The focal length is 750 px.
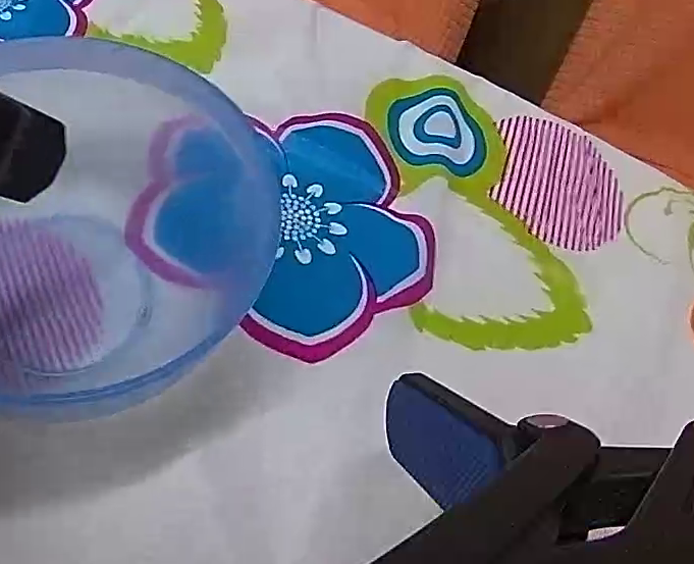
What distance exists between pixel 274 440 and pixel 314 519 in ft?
0.07

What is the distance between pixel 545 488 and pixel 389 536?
0.10 metres

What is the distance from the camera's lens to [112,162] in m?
0.20

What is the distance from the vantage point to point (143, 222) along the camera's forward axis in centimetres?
20.5

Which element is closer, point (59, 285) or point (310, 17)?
point (59, 285)

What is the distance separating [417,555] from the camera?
70 millimetres

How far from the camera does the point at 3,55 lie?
0.17 metres

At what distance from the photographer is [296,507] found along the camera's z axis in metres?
0.17

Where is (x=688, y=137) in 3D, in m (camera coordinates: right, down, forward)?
(0.324, -0.121, 0.650)

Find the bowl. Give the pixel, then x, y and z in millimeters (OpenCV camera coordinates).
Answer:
(119, 238), at (-62, -12, 201)

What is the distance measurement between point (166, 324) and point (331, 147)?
0.270 feet

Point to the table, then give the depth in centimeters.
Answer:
(517,340), 21.6 centimeters

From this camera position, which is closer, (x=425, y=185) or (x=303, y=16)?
(x=425, y=185)

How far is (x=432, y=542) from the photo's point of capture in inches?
2.84

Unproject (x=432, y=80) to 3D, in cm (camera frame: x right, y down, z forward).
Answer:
(3.3, -7.1, 26.8)

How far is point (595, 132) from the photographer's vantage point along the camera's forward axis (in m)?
0.66

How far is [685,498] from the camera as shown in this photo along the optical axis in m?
0.08

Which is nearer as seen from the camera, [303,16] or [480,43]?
[303,16]

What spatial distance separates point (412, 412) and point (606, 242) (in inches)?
5.65
